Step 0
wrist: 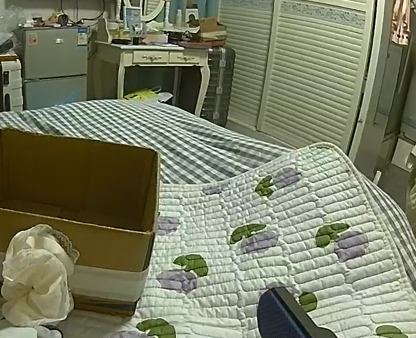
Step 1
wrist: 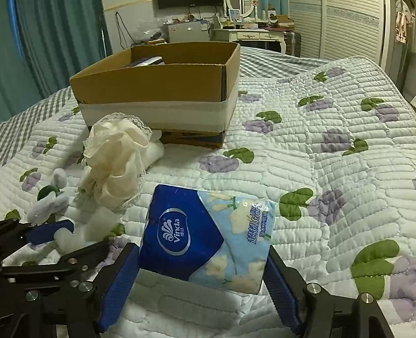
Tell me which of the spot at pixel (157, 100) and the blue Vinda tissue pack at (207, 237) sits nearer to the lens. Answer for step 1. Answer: The blue Vinda tissue pack at (207, 237) is closer to the camera.
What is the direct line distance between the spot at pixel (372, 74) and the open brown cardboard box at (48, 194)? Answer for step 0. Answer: 216.9 centimetres or so.
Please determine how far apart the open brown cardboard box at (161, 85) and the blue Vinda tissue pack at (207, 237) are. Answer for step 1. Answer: I'd say 17.5 centimetres.
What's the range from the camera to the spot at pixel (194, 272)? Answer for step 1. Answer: Roughly 9.5 centimetres from the viewpoint.
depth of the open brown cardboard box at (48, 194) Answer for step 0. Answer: I'd say 44.4 centimetres.
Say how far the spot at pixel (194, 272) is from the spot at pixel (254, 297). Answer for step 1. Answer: Best guess: 6.5 centimetres.
